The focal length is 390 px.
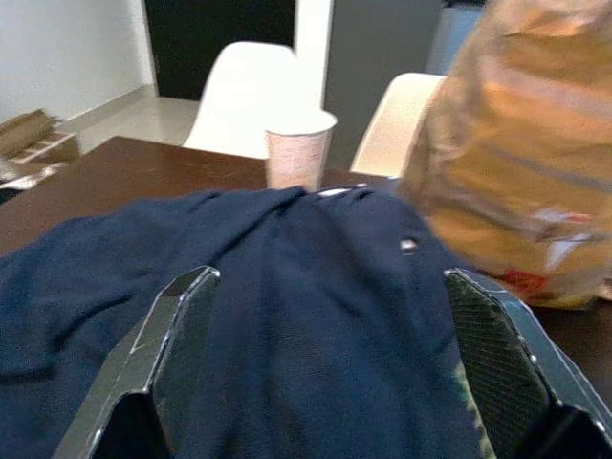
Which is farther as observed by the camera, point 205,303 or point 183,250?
point 183,250

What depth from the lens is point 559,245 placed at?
235mm

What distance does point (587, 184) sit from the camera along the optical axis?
0.208 meters

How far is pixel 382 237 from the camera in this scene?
219 mm

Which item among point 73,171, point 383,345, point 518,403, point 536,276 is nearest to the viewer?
point 518,403

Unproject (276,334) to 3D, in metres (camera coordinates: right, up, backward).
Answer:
(-0.014, -0.043, -0.158)

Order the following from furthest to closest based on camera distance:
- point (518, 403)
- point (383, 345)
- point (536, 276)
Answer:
point (536, 276)
point (383, 345)
point (518, 403)

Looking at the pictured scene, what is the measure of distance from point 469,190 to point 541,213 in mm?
42

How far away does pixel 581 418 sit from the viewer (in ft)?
0.209

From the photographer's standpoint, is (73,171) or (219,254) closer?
(219,254)

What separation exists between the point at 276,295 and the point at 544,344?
0.117 metres

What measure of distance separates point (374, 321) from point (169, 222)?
0.136 metres

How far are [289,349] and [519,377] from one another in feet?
0.308

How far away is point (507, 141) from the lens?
0.211 m

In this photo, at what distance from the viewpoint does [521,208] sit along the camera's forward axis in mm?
227

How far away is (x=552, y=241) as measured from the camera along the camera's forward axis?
0.234 meters

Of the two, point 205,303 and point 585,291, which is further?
point 585,291

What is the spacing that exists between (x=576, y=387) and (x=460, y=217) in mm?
194

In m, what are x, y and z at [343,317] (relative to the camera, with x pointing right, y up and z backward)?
(0.014, -0.040, -0.173)

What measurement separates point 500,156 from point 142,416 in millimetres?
214

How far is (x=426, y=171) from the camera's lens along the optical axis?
0.256 meters

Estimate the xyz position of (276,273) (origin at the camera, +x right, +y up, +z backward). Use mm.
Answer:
(-17, -21, -189)

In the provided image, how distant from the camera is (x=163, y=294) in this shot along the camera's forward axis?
9.1 cm
